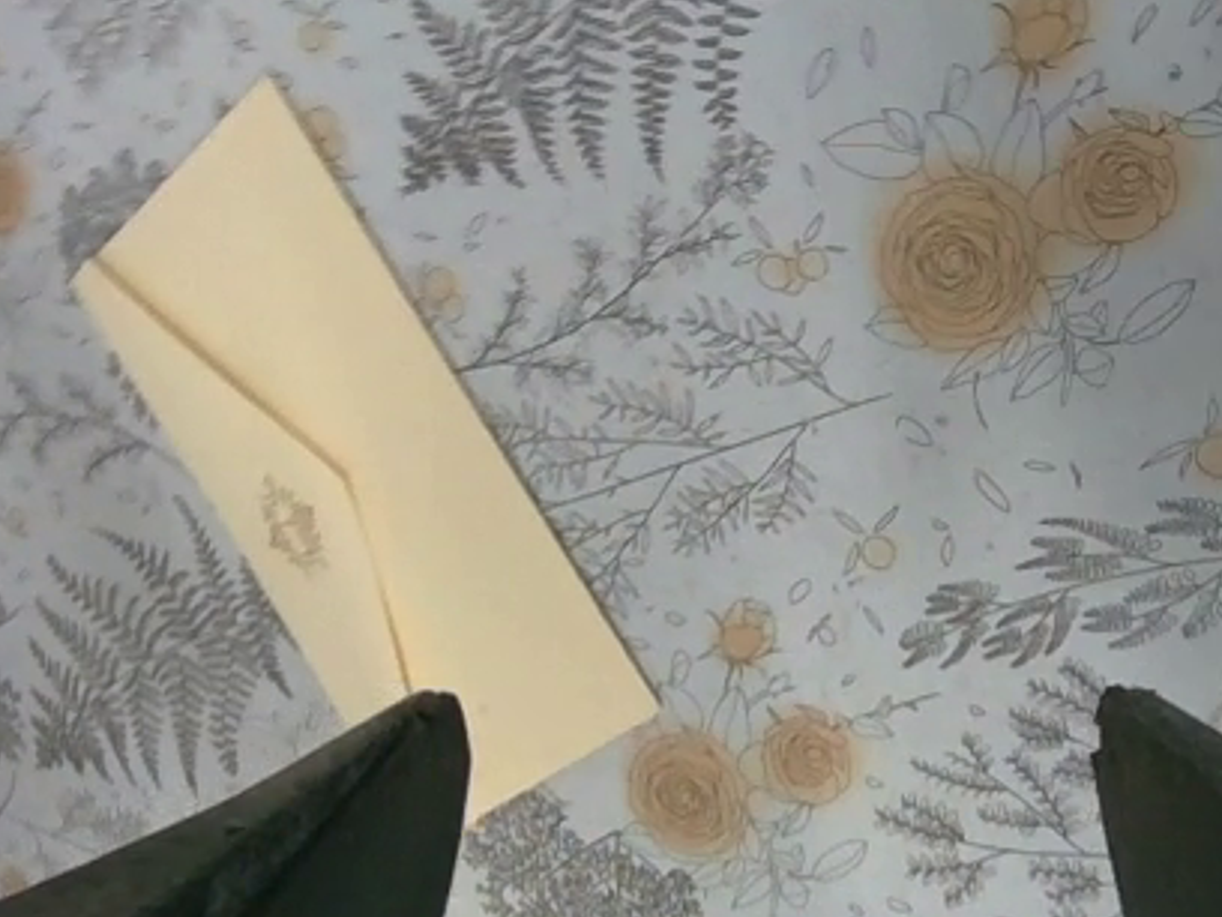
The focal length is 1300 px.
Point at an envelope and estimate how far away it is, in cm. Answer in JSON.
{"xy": [247, 304], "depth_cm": 39.8}
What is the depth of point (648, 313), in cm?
35.0
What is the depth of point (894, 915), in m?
0.365
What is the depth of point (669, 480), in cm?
35.9
